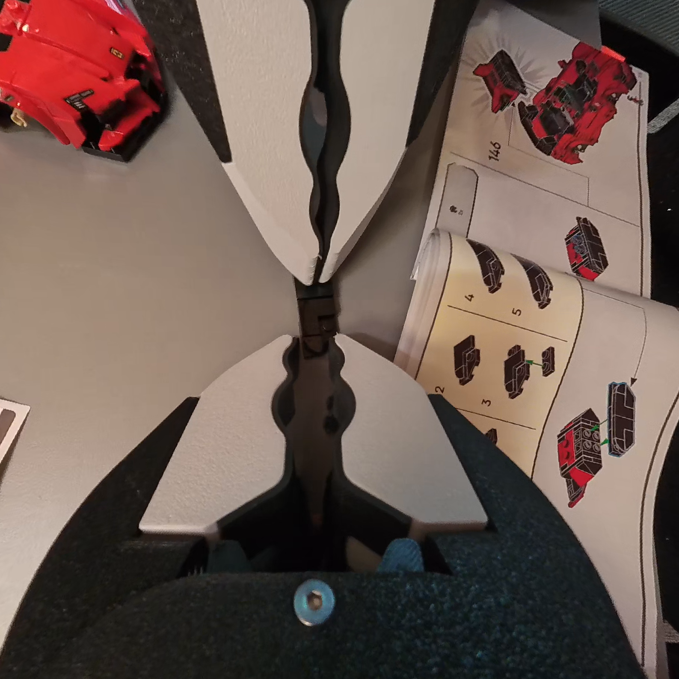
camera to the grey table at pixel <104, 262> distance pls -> It's about 13.6 centimetres away.
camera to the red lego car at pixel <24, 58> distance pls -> It's about 12.2 centimetres away.
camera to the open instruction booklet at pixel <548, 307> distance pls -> It's about 15.2 centimetres away.
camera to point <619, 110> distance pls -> It's about 23.2 centimetres away.
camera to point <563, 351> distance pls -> It's about 15.3 centimetres away.
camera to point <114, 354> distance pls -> It's about 12.8 centimetres away.
